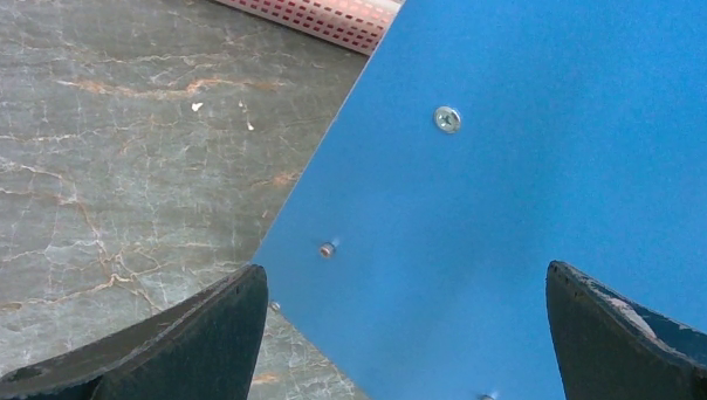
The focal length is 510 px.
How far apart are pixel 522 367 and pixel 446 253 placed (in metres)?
0.075

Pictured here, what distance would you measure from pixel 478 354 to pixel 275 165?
0.872ft

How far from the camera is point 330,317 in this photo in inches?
13.80

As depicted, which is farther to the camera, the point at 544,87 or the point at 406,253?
the point at 406,253

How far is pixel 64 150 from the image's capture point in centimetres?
40.3

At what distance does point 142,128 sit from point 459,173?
1.059 feet

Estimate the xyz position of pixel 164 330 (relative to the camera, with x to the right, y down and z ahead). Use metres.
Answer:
(-0.035, 0.025, 0.098)

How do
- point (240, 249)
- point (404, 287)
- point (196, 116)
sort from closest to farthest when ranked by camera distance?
point (404, 287) → point (240, 249) → point (196, 116)

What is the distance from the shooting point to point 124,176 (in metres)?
0.411

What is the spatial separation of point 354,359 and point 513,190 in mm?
234

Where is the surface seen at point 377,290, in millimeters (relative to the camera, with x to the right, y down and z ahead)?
(14, 52, 287)

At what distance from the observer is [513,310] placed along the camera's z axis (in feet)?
0.724

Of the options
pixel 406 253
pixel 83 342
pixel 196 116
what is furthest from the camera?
pixel 196 116

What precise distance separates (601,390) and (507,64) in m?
0.097

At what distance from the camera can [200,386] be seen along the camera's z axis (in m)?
0.105

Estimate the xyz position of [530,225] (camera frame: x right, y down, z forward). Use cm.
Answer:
(6.7, 1.0, 18.4)

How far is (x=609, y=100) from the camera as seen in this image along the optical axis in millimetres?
137

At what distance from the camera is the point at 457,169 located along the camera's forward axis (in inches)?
7.56

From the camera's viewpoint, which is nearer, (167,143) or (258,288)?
(258,288)

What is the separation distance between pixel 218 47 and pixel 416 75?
361mm

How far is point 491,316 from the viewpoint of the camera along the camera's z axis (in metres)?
0.233

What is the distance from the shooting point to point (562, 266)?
0.429ft

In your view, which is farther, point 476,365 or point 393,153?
point 476,365
